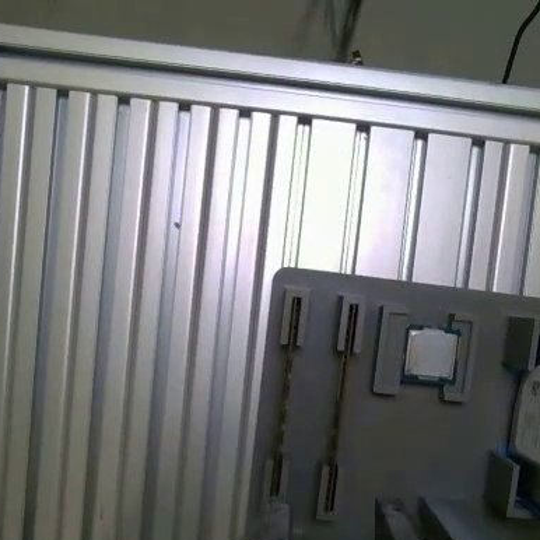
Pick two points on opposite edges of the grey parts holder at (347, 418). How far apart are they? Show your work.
True size ≈ 16.8 cm
Opposite edges: (260, 407), (506, 438)
Size in pixels = sqrt((506 - 260)^2 + (438 - 407)^2) = 248 px
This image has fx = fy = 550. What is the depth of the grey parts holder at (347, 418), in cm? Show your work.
Distance from the camera = focal length * true size / size in pixels = 550 * 16.8 / 248 = 37.3 cm
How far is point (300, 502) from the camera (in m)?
0.37
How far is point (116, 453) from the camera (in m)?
0.37
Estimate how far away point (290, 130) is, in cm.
36.3
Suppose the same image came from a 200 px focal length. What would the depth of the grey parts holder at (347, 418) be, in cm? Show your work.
Distance from the camera = focal length * true size / size in pixels = 200 * 16.8 / 248 = 13.5 cm
